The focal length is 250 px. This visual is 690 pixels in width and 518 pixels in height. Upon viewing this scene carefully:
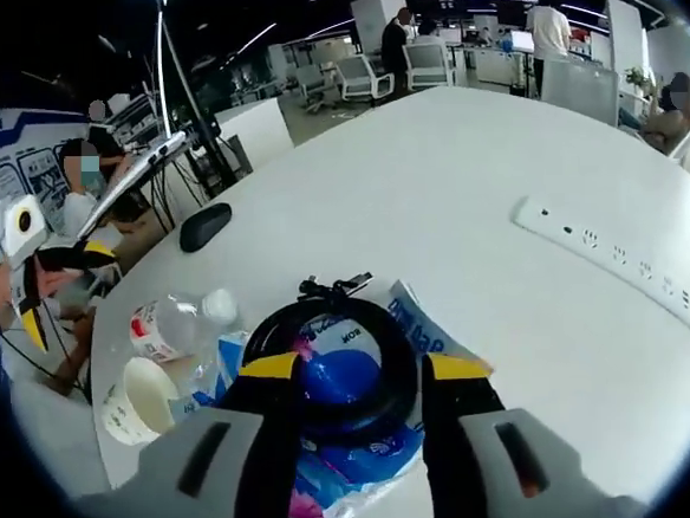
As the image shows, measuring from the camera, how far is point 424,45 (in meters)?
1.71

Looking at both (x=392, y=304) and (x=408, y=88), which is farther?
(x=408, y=88)

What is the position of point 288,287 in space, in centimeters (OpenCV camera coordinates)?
(-5.2, 2.7, 22.5)

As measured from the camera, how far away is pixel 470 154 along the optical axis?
30.6 centimetres

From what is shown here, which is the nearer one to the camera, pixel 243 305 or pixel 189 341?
pixel 189 341

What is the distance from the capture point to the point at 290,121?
3879 mm

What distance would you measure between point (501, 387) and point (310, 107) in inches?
187.29

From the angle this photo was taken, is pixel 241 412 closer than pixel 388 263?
Yes

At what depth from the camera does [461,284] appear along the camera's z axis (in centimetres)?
18.0

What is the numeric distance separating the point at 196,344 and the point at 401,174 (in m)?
0.31

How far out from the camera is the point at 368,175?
0.33 metres

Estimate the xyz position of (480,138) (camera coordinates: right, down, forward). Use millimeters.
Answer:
(223, -196, 332)

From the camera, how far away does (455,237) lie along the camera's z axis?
0.700 ft

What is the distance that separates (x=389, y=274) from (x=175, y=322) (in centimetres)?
19.1

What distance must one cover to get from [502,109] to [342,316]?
0.59m

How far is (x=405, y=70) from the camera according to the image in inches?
82.32

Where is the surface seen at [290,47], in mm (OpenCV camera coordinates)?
(-1292, -4628, 3933)

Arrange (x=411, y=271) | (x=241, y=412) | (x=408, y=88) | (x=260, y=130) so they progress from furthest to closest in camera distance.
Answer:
(x=408, y=88) → (x=260, y=130) → (x=411, y=271) → (x=241, y=412)

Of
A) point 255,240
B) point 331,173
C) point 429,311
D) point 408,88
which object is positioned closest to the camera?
point 429,311

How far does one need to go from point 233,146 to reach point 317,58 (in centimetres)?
439.4

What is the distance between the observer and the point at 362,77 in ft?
7.27

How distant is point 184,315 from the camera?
7.03 inches

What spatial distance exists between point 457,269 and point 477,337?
0.206 feet
